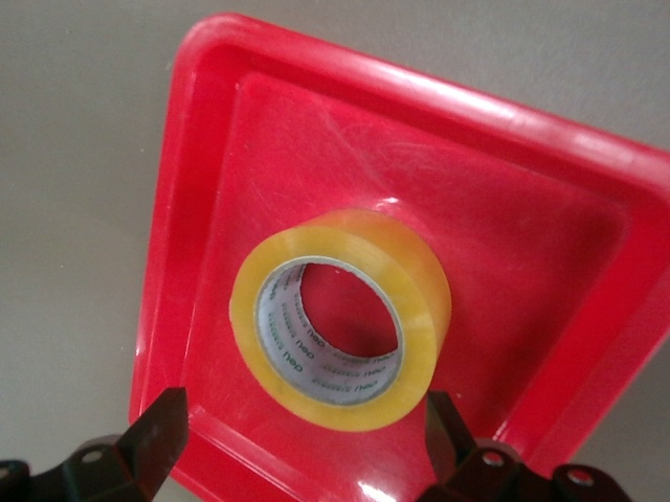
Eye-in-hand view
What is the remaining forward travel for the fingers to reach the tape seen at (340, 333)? About 9.6 cm
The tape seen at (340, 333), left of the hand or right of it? Right
